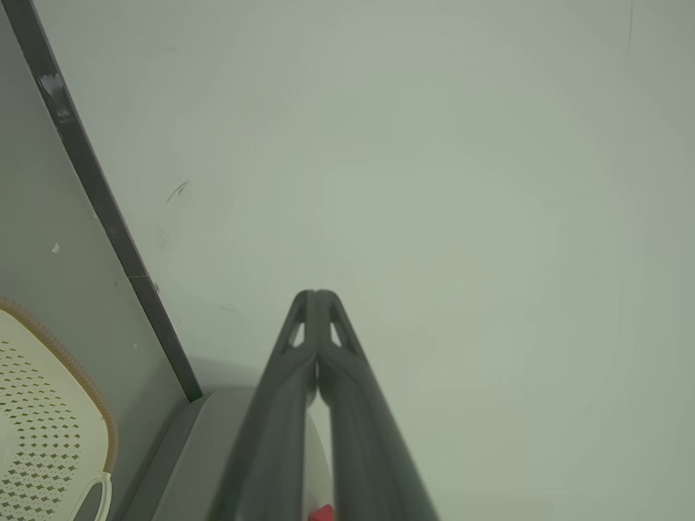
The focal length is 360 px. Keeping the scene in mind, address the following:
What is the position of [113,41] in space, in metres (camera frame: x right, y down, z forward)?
(-0.331, -0.311, 0.456)

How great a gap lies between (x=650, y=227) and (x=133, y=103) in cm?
80.3

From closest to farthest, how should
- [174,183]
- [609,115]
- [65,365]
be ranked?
[65,365]
[609,115]
[174,183]

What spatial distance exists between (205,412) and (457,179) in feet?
2.056

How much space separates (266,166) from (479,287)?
16.31 inches

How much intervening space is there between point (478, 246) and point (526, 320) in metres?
0.188

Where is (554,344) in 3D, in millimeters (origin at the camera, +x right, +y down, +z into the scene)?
(387, 158, 688)

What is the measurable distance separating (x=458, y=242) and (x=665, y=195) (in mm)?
292

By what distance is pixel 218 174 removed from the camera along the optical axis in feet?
1.810

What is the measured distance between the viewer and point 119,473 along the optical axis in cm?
58.3

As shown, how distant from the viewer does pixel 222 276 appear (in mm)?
658

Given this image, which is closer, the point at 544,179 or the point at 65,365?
the point at 65,365

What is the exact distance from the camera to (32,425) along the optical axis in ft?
1.314

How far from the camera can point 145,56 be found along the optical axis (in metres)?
0.465

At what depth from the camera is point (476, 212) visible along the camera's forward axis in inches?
22.04

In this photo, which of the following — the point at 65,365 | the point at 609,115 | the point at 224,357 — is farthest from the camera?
the point at 224,357

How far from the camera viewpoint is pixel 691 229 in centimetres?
53.9

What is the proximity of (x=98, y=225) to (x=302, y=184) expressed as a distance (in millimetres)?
369

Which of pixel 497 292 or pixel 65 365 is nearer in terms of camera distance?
pixel 65 365

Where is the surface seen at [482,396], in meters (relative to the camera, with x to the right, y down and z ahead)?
(0.284, 0.287, 0.774)

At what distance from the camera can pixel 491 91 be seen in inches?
18.40

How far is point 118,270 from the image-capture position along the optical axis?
2.041 feet
